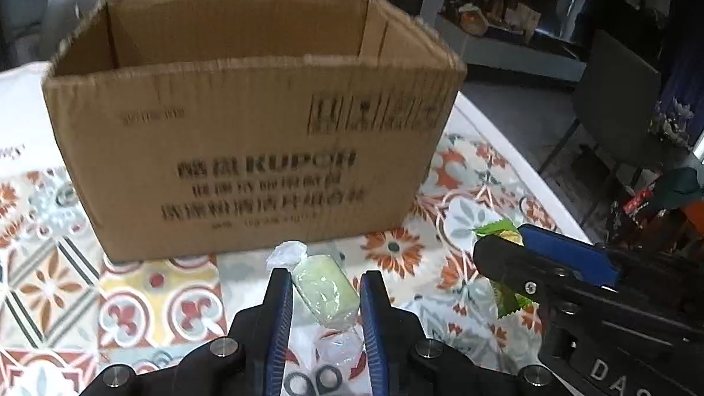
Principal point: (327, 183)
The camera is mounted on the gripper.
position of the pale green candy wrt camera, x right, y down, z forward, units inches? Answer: 0.0, 1.3, 4.9
